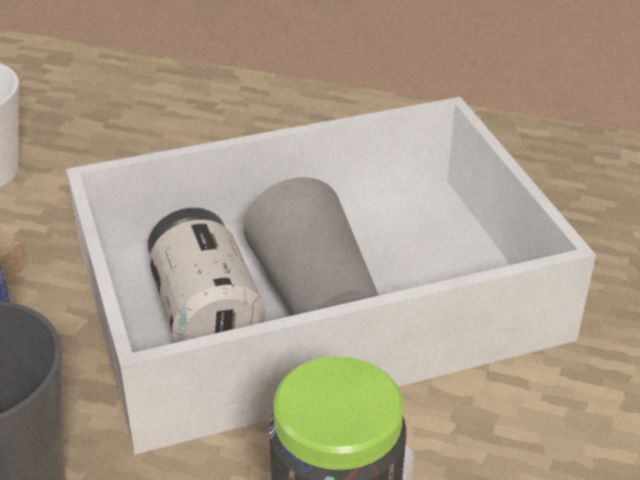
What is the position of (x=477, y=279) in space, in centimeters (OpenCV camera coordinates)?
(9.6, 2.4, 63.9)

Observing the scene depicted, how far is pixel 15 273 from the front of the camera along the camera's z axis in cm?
75.1

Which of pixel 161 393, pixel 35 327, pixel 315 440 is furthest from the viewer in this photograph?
pixel 161 393

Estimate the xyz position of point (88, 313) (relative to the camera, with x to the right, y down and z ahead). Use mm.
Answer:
(-160, 51, 723)

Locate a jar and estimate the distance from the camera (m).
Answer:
(201,275), 0.658 m

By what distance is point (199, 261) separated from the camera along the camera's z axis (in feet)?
2.192

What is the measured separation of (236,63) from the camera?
2805 mm

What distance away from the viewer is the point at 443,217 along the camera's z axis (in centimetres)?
80.4

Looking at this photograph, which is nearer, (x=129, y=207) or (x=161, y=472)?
(x=161, y=472)

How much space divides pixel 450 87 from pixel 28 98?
1890mm

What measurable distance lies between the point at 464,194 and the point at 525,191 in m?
0.104

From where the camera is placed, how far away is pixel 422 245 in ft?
2.552

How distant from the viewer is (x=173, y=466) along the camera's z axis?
24.43 inches

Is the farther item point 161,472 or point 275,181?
point 275,181

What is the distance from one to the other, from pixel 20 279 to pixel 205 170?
15.3 centimetres

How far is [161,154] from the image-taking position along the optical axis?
29.19 inches

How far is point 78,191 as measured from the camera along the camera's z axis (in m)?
0.707

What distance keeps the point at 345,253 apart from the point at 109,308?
154mm
